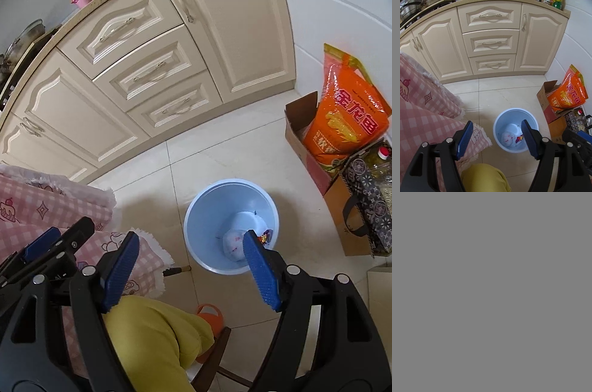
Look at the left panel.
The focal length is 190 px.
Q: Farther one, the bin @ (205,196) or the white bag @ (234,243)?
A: the white bag
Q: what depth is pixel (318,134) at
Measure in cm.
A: 50.1 centimetres
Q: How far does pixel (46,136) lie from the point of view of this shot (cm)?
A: 67.2 centimetres
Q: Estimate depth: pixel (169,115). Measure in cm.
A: 81.0 centimetres
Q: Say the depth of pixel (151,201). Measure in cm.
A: 89.7 centimetres
